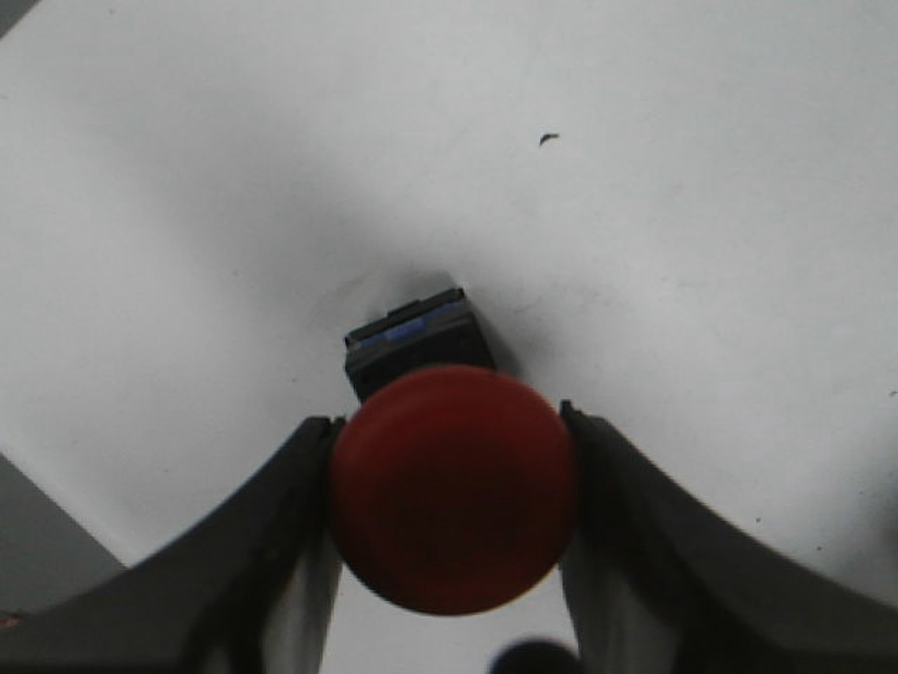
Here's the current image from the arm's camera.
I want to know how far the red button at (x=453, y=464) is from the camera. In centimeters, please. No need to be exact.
Looks like 10 centimeters.
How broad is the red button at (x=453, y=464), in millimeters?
Something like 38 millimeters.
